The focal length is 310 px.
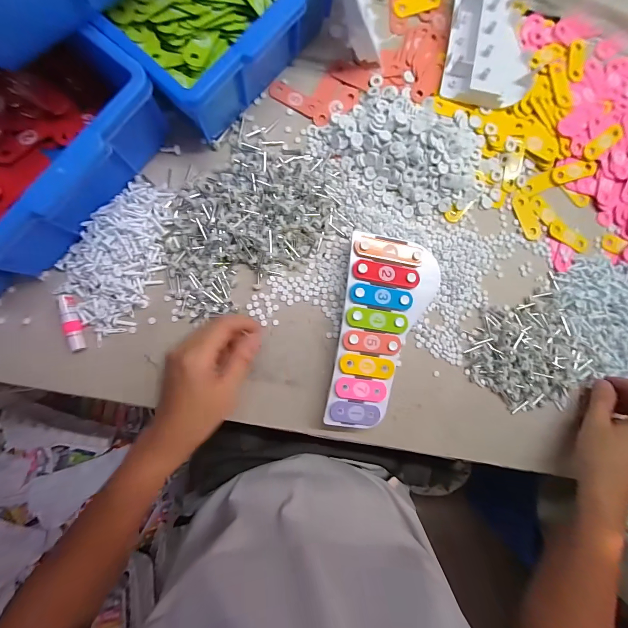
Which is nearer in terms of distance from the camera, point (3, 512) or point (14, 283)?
point (14, 283)

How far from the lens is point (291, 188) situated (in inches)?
15.00

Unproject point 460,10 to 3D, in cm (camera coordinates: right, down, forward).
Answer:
(18.5, -38.3, 38.5)

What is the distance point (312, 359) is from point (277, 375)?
0.157ft

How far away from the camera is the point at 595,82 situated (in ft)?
1.381

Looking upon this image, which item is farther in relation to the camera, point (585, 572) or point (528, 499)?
point (528, 499)

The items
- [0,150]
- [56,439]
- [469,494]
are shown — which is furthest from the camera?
[469,494]

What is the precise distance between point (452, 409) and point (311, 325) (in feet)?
0.720

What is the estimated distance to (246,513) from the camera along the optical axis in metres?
0.334

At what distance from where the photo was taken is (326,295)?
1.291ft

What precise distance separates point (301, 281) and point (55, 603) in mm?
403

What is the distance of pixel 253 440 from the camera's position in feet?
1.486

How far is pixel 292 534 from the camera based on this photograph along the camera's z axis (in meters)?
0.315

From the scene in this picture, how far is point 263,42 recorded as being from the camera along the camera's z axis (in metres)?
0.310

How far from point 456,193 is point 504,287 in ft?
0.470

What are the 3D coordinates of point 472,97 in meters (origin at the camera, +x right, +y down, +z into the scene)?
(0.198, -0.272, 0.383)

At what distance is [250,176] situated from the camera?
0.374m

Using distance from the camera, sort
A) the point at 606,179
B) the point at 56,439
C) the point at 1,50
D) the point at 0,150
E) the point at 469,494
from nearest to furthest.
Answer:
1. the point at 1,50
2. the point at 0,150
3. the point at 606,179
4. the point at 56,439
5. the point at 469,494

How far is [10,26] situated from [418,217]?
433 mm

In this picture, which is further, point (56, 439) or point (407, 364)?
point (56, 439)

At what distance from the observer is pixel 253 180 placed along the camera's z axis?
374 millimetres

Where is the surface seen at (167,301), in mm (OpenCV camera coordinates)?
(-180, -15, 375)

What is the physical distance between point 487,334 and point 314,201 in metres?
0.287
